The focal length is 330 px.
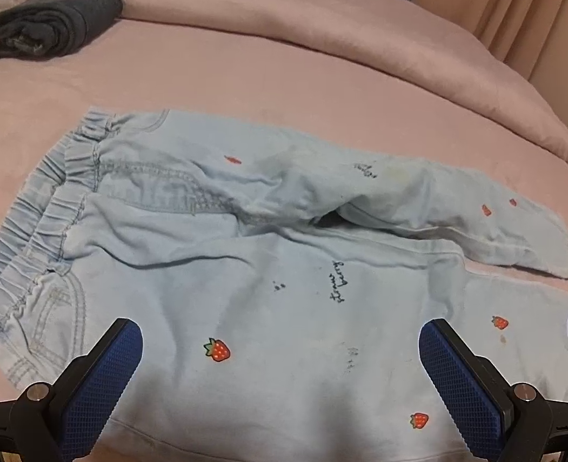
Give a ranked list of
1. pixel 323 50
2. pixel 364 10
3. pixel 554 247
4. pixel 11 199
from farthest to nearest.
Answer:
1. pixel 364 10
2. pixel 323 50
3. pixel 554 247
4. pixel 11 199

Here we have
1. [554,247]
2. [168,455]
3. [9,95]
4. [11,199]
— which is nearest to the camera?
[168,455]

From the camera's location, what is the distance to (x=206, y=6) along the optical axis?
0.527 metres

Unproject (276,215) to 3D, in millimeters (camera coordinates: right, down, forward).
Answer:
(-5, -11, 238)

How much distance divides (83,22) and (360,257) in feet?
1.741

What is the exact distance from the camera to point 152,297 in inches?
7.55

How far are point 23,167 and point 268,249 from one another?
9.73 inches

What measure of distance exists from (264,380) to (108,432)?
0.094 m

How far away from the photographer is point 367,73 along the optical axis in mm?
586

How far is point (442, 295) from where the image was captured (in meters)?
0.246

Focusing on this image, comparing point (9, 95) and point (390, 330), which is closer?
point (390, 330)

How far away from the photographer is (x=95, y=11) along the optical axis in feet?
1.347

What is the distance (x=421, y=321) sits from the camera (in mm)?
233

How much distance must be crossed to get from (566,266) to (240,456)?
0.456 m

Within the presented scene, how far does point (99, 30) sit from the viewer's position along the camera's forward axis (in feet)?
1.467

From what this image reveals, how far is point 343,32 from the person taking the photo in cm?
56.4

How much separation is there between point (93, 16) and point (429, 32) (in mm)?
895

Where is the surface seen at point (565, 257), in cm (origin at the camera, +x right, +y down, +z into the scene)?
(39.7, 4.0, 34.8)

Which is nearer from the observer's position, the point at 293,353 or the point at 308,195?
the point at 293,353

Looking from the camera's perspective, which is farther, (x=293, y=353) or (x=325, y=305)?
(x=325, y=305)

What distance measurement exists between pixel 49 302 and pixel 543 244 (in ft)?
1.726

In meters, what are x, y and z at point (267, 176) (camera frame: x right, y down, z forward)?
(-0.012, -0.041, 0.251)

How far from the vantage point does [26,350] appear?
14.1 centimetres
